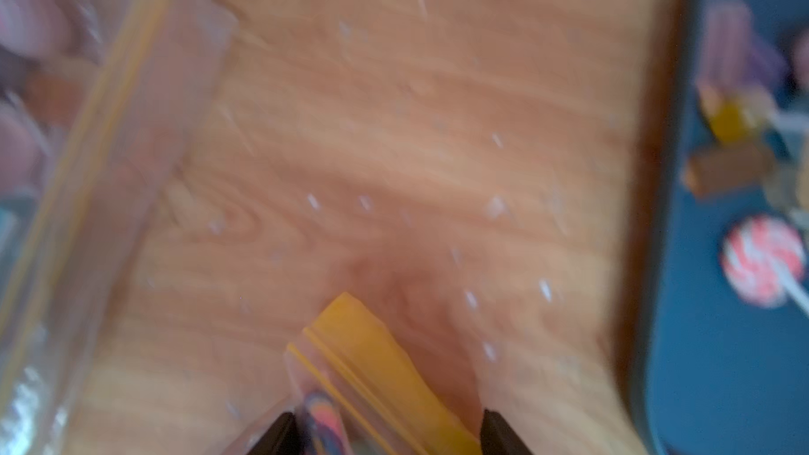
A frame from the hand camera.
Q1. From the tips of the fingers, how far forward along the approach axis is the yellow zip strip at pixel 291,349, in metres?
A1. 0.013m

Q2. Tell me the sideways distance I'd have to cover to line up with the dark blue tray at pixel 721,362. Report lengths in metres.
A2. Right: 0.115m

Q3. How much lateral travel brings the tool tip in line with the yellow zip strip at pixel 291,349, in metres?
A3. Left: 0.032m

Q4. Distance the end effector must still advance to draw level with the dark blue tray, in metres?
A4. 0.014m

